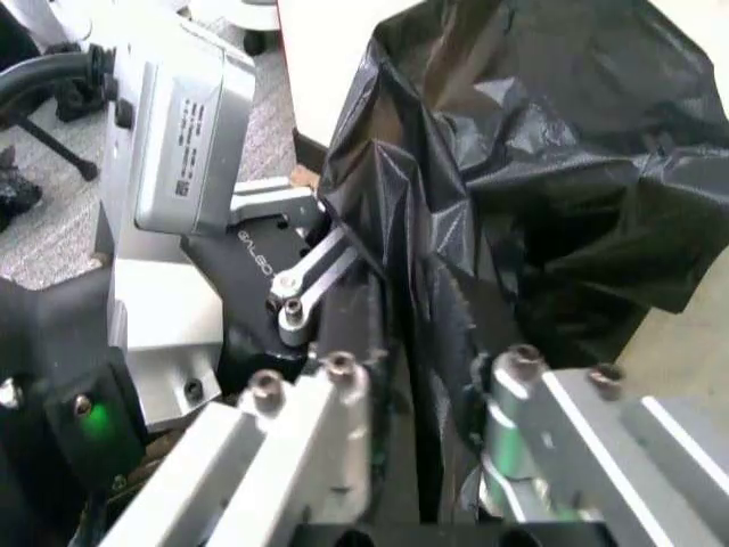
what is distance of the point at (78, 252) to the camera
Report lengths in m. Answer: 0.67 metres
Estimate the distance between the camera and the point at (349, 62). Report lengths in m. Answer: 0.57 metres
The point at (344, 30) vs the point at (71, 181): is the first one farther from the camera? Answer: Nope
